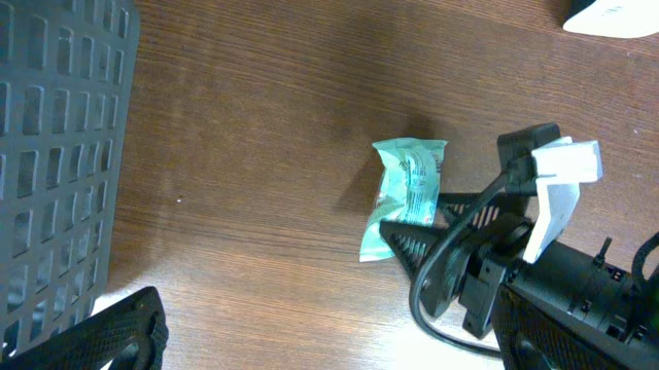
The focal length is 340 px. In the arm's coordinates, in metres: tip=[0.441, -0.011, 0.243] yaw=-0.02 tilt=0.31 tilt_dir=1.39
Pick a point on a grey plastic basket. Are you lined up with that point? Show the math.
Grey plastic basket: pixel (67, 37)
Where the gripper would land: (317, 182)
Error right in the picture ≈ -0.163 m
Error up in the picture ≈ 0.110 m
Picture right, in the arm's axes = (cos(yaw), sin(yaw)) = (cos(-0.02), sin(-0.02)) = (1.000, -0.020)
Picture up, in the arm's axes = (-sin(yaw), cos(yaw)) = (0.020, 1.000)
Move = error right * picture right + error up * picture up = -0.163 * (1.000, -0.020) + 0.110 * (0.020, 1.000) = (-0.161, 0.113) m
Target = tip + move = (0.441, -0.011) + (-0.161, 0.113) = (0.280, 0.102) m
Distance to move = sqrt((-0.161)^2 + 0.113^2) = 0.197 m
Lined up (within 0.02 m)? 0.197 >= 0.02, so no
